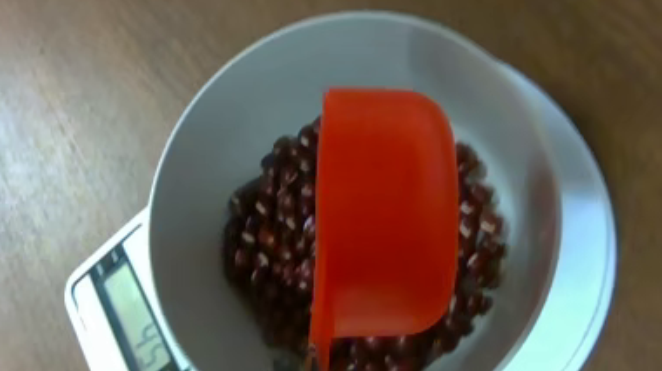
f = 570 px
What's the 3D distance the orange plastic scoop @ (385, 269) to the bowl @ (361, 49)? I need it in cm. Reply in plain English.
Measured in 3D, the distance from the orange plastic scoop @ (385, 269) to the bowl @ (361, 49) is 8.8 centimeters.

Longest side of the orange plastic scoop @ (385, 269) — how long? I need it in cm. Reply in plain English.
Measured end to end, the orange plastic scoop @ (385, 269) is approximately 5.3 centimeters.

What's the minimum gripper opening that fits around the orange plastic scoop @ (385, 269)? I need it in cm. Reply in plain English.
To grasp the orange plastic scoop @ (385, 269), the gripper must open about 2.9 centimeters.

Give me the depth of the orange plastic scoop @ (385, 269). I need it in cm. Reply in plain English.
Relative to the camera, the orange plastic scoop @ (385, 269) sits at a depth of 11.4 centimeters.

